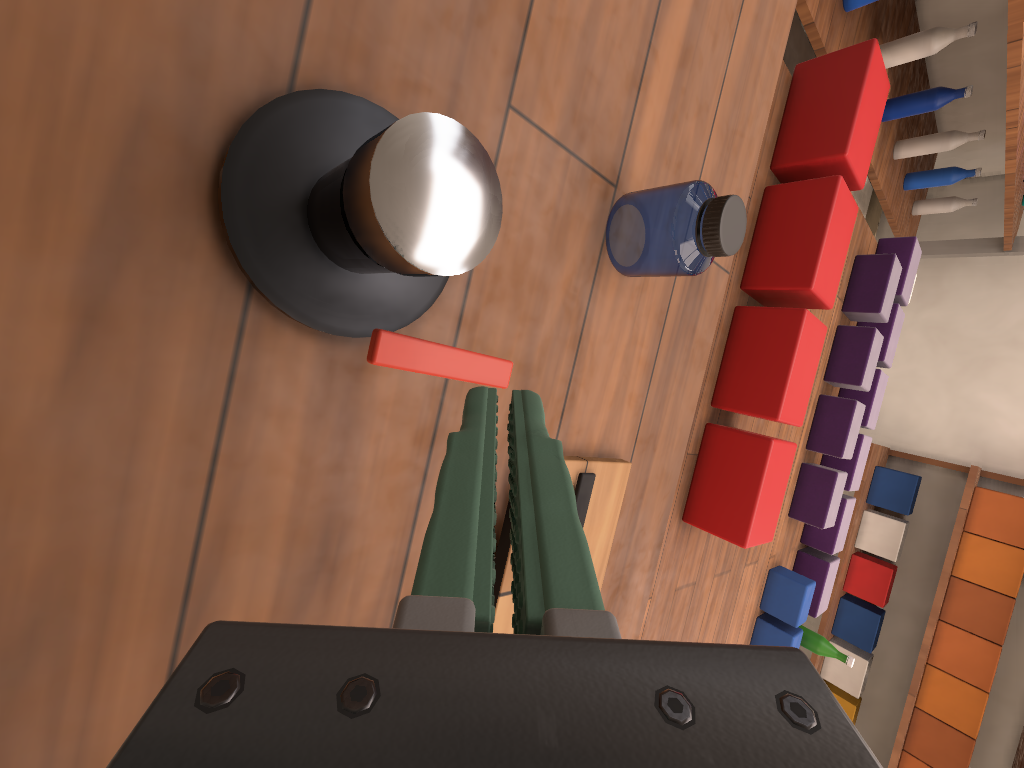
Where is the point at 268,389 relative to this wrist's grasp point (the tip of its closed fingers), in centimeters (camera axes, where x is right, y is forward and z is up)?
(-12.1, 5.3, 0.7)

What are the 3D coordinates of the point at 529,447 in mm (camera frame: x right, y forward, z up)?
(5, 124, -18)

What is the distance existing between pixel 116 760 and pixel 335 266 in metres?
0.208

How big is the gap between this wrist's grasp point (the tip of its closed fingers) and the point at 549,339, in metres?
0.182

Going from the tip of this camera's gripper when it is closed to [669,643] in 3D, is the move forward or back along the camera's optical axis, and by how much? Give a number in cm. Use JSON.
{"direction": "back", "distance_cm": 10.9}

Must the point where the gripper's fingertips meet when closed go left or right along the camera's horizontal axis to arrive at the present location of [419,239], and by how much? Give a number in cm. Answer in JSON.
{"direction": "left", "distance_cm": 2.9}

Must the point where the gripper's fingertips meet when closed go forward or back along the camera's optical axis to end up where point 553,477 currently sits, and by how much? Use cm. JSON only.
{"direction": "back", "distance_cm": 5.7}

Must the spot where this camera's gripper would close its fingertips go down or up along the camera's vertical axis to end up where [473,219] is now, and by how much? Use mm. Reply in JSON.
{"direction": "up", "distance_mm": 72}

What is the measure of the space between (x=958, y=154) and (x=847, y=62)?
2.992 m

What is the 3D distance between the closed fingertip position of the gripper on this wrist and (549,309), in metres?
0.184

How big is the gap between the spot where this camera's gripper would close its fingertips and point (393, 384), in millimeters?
119

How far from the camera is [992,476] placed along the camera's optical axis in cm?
272.4

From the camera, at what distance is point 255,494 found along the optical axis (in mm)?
226

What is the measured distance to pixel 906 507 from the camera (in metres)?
2.755

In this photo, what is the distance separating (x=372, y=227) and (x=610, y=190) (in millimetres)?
263

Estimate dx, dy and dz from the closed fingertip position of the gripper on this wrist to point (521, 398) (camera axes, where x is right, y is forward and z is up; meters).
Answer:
(0.007, -0.011, 0.004)

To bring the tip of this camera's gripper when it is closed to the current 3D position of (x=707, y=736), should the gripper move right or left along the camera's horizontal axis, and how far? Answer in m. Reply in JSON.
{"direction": "right", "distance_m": 0.026}

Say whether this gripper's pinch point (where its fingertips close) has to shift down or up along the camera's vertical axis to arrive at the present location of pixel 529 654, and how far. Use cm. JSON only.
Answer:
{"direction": "down", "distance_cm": 2.5}

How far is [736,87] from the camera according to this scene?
0.449 meters

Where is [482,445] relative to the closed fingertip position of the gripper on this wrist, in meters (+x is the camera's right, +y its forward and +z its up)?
(-0.005, -0.045, -0.008)
